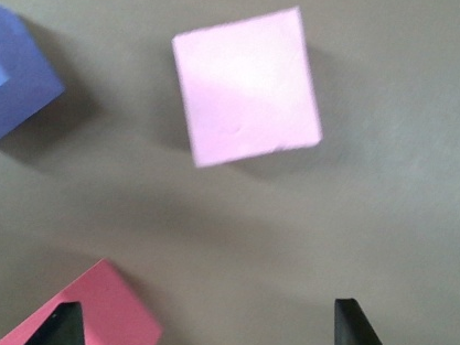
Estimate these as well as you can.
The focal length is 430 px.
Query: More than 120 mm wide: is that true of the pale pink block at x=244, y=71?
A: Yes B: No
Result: B
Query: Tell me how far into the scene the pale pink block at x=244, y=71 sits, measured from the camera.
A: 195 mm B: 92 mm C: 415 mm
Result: A
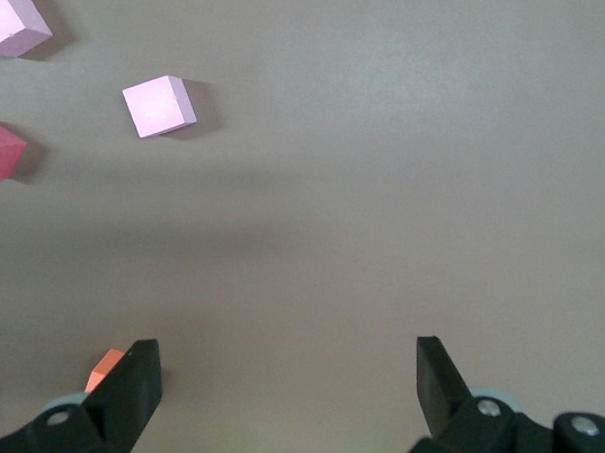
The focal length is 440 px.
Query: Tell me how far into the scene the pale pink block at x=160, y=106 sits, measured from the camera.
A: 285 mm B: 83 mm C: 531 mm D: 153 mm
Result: C
